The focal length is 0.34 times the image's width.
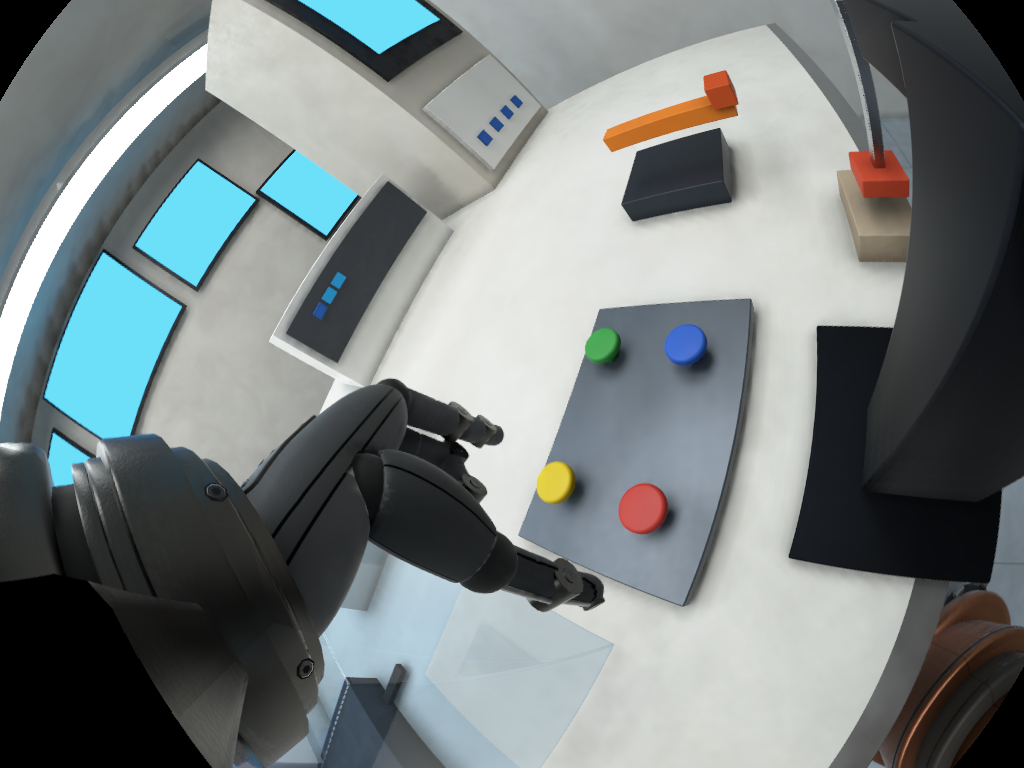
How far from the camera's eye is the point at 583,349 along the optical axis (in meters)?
0.459

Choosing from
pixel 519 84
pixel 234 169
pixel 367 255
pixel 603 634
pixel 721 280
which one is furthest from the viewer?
pixel 234 169

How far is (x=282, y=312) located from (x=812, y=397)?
3.292m

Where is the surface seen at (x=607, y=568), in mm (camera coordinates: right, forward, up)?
(87, 283, -168)

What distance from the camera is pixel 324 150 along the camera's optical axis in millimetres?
1052

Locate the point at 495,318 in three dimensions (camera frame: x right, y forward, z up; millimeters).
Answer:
(-31, 649, 122)

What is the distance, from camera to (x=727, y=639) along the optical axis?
193 millimetres

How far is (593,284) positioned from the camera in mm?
504

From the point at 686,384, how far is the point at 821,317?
6.45 inches

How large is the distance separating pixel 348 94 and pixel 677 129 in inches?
40.44

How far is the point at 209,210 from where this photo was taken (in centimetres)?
191.5

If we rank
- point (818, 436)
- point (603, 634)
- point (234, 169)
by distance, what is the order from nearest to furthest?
1. point (818, 436)
2. point (603, 634)
3. point (234, 169)

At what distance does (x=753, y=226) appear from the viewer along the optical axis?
343 millimetres

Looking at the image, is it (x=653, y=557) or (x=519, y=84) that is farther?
(x=519, y=84)

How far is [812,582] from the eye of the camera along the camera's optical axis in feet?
0.556

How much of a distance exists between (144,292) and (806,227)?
140.39 inches

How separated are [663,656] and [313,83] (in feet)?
5.042

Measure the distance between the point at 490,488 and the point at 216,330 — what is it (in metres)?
3.008

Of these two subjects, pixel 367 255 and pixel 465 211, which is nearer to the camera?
pixel 367 255

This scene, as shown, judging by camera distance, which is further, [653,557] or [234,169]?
[234,169]

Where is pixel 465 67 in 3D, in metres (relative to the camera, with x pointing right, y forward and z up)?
(-0.171, 0.922, 1.167)

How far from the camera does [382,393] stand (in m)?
0.103

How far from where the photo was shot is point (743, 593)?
205 mm
